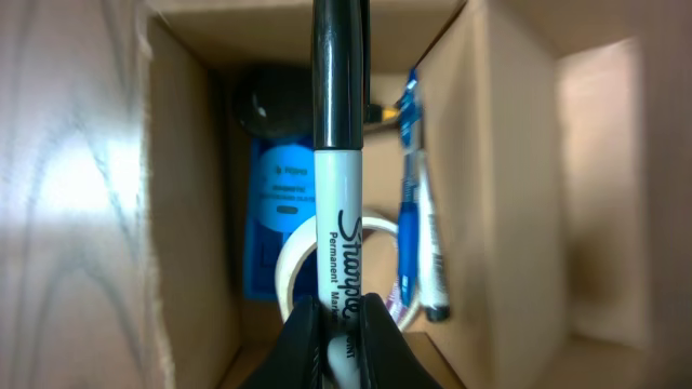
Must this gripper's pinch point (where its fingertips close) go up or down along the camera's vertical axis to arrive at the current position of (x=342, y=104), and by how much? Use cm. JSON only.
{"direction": "up", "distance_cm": 5.5}

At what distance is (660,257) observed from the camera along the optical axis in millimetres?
254

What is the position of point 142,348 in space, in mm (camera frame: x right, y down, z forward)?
(-140, 109, 243)

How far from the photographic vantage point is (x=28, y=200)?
23.8 centimetres

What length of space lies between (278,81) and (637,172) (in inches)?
10.26

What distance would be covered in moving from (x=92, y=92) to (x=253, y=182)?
0.437ft

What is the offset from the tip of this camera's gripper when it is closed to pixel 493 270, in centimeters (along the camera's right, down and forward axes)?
(7.0, 0.1, 6.6)

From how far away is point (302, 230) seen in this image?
0.684 ft

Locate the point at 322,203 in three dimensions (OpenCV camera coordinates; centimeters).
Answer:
(-0.5, 0.2, 8.1)

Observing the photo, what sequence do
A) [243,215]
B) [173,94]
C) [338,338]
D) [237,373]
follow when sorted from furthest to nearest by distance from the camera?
[243,215]
[237,373]
[173,94]
[338,338]

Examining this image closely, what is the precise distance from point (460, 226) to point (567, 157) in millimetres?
123

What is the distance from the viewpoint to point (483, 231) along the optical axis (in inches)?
6.35

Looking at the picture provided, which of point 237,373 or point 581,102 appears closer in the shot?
point 237,373

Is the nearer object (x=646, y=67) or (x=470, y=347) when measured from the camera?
(x=470, y=347)

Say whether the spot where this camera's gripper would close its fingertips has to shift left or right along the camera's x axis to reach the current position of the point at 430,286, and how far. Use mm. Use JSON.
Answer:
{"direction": "right", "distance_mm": 50}

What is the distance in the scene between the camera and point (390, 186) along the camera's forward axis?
244 mm

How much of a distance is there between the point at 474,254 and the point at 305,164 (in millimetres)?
110

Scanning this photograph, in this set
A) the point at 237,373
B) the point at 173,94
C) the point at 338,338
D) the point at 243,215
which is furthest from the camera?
the point at 243,215

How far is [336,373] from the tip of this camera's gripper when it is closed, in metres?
0.02

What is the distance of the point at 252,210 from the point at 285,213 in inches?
0.83

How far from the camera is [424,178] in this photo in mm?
209

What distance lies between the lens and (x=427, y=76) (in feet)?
0.67

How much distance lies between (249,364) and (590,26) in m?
0.33

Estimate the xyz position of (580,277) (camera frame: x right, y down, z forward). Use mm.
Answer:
(171, 61, 251)

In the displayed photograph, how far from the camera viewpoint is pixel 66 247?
239 millimetres

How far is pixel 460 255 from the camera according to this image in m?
0.18
